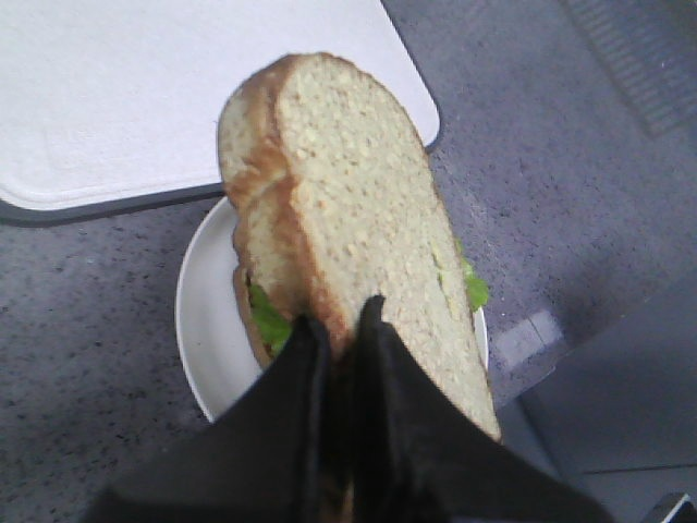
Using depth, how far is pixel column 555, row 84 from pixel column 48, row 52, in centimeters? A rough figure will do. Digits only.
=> 44
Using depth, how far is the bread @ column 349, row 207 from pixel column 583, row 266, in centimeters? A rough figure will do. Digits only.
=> 35
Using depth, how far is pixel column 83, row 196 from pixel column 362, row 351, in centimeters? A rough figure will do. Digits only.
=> 21
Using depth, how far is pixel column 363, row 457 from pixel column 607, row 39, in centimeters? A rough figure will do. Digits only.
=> 66
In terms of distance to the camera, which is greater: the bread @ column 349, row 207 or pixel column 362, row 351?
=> bread @ column 349, row 207
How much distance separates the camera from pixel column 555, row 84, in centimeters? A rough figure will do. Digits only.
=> 53
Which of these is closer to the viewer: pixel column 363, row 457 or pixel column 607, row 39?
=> pixel column 363, row 457
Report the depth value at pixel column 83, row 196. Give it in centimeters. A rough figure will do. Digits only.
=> 27
